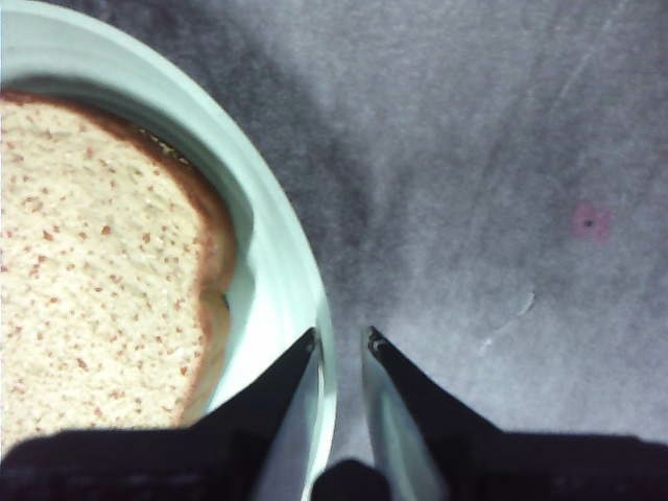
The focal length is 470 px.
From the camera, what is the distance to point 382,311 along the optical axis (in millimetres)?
144

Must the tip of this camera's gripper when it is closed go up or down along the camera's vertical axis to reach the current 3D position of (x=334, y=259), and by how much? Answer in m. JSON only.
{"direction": "up", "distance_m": 0.023}

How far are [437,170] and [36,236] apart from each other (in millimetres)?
121

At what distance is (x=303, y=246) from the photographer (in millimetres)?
133

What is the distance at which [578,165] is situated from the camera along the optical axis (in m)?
0.123

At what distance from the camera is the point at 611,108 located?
0.391ft

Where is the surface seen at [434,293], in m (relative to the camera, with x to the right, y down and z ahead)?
(0.027, 0.013, 0.139)

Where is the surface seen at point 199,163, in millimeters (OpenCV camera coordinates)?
(-43, -26, 141)

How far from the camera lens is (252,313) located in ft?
0.499

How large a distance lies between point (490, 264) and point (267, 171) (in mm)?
68

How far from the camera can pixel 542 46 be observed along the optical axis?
0.393 ft

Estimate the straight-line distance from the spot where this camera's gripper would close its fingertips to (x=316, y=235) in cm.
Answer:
3.3

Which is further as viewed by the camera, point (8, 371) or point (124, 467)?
point (8, 371)

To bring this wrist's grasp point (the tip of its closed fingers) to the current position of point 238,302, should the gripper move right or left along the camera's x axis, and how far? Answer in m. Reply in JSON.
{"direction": "left", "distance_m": 0.034}

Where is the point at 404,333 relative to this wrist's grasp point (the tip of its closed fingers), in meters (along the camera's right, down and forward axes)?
(0.019, 0.000, 0.010)

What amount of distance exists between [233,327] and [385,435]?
7.2cm

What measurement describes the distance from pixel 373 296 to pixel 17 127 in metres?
0.115

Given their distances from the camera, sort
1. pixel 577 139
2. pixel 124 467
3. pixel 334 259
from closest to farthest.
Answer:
pixel 124 467 → pixel 577 139 → pixel 334 259

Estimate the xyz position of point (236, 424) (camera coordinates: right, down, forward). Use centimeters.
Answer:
(-1.8, 3.0, 8.0)

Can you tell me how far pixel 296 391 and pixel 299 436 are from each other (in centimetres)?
1.2

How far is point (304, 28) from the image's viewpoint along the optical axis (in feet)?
0.434

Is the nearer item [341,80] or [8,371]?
[341,80]

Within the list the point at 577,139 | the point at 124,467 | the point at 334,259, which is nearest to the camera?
the point at 124,467

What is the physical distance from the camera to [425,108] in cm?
12.9

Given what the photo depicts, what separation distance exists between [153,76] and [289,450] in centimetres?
10.5

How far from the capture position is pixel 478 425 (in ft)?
0.269
